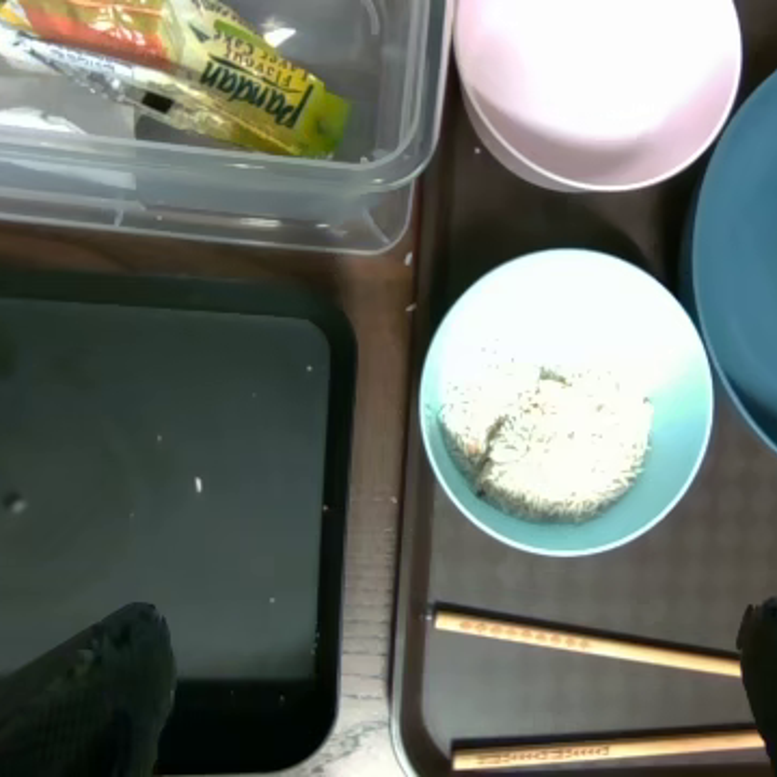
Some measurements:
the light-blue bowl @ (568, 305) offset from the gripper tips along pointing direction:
218 millimetres
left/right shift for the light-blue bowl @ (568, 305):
51 millimetres right
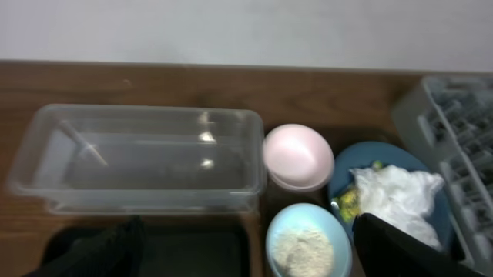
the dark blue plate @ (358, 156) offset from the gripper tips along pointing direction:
333 millimetres
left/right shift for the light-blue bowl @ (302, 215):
85 millimetres right
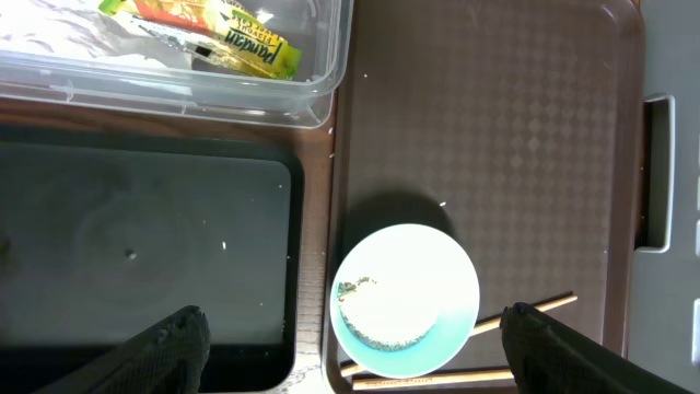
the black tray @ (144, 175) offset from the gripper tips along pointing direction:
193 millimetres
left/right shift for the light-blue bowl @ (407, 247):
47 millimetres right
